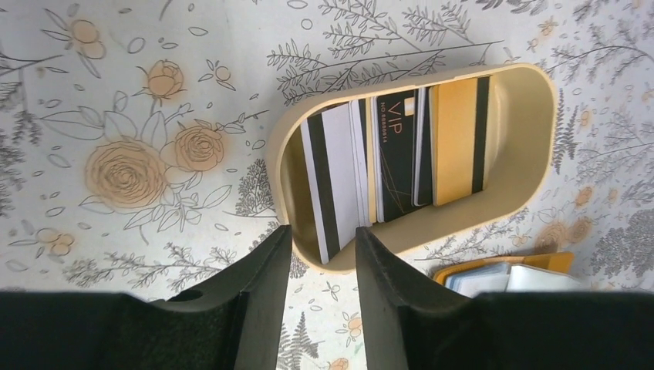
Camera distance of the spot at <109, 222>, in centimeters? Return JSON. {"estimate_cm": 18.4}
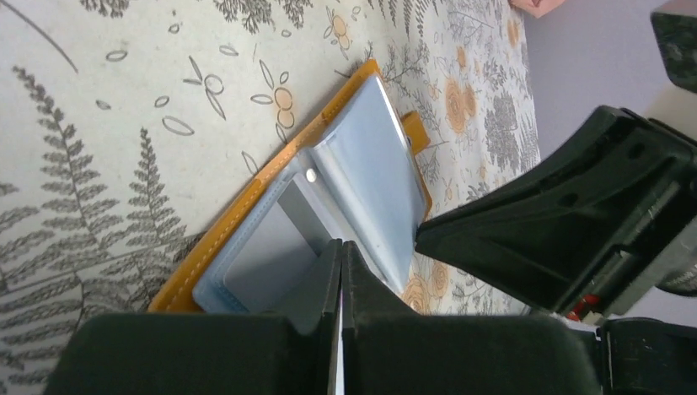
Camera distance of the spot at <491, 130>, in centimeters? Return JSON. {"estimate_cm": 38.4}
